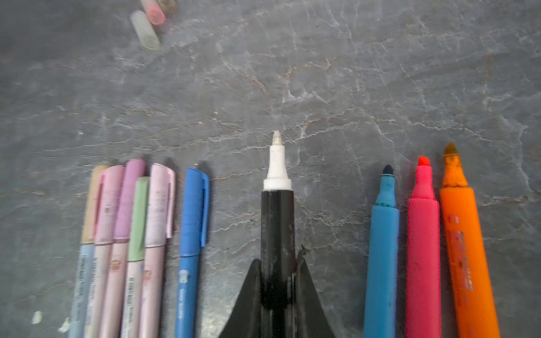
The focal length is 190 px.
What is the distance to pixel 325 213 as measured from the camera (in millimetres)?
133

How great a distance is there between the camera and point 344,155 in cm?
14.0

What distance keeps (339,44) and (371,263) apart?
6.18 inches

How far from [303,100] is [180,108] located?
115mm

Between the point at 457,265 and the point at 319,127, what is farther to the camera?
the point at 319,127

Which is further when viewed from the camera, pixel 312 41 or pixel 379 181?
pixel 312 41

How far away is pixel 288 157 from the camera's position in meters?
0.147

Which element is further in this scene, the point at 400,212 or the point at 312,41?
the point at 312,41

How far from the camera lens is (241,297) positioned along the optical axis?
0.062 metres

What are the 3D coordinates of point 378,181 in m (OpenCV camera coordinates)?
(0.071, 0.011, 0.131)

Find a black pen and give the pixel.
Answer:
[277,223]

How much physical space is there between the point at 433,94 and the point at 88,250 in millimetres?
286

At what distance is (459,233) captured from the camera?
10.5 centimetres

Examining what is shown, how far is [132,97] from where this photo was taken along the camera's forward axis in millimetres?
194

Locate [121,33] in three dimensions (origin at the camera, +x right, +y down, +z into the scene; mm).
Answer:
(-178, -141, 220)

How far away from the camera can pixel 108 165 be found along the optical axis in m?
0.169

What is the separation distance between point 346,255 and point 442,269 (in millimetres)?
54

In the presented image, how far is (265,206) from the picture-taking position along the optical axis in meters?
0.080
